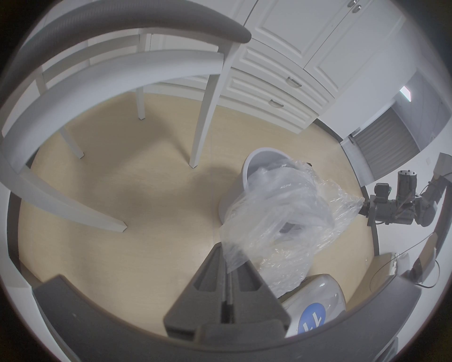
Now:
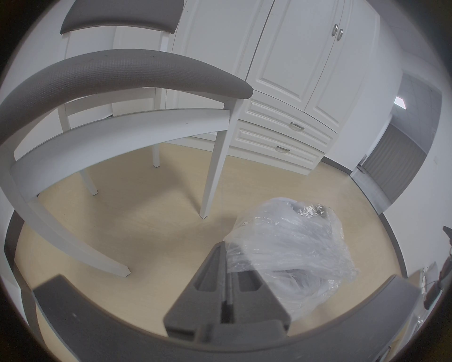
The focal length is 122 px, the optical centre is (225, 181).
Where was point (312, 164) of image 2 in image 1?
[305, 123]
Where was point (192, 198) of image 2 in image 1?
[181, 148]
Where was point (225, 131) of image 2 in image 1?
[218, 76]
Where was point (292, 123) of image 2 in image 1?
[289, 78]
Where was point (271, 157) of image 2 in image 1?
[263, 110]
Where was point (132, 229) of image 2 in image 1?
[124, 184]
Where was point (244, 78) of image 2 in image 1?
[243, 23]
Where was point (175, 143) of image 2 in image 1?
[161, 92]
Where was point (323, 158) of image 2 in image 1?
[316, 119]
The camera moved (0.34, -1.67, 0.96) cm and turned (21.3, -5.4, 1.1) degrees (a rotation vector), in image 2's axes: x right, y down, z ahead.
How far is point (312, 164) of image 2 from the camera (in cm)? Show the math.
Same point in image 1: (305, 123)
Lens distortion: too large to triangulate
Estimated depth ≈ 88.4 cm
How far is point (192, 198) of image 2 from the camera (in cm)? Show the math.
Same point in image 1: (181, 148)
Lens distortion: small
With the camera's turn undone = (181, 148) rotated by (-21.3, 5.4, -1.1) degrees = (195, 195)
Disparity in x = 195 − 192 = 3 px, too small to triangulate
Estimated depth ≈ 50.9 cm
